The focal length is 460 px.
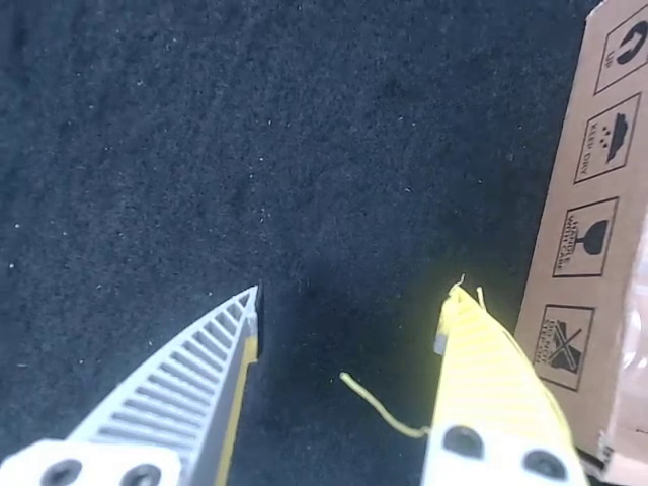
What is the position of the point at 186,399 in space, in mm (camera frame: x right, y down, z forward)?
(-24, 31, 88)

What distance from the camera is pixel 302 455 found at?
0.149m

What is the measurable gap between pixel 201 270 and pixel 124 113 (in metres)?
0.059

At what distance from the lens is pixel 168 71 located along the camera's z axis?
0.157 meters

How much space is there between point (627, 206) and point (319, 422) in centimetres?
11.2

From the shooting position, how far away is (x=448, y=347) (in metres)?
0.105

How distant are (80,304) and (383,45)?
0.447ft

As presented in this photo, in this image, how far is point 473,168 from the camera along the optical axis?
0.166 meters

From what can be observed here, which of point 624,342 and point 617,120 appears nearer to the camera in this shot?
point 624,342

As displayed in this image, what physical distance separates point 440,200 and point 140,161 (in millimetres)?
104

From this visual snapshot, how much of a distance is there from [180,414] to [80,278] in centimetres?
8.3

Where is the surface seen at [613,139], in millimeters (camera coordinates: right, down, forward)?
(93, -30, 143)

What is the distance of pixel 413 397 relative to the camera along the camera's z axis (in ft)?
0.508

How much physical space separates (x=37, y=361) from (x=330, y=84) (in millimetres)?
132

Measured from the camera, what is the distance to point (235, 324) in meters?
0.111

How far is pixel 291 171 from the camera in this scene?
158 millimetres

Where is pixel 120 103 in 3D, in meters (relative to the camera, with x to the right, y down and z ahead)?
(-0.064, -0.045, 0.155)

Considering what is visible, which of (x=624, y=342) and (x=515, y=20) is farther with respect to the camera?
(x=515, y=20)

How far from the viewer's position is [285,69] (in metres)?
0.162

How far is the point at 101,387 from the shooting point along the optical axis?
0.146 meters
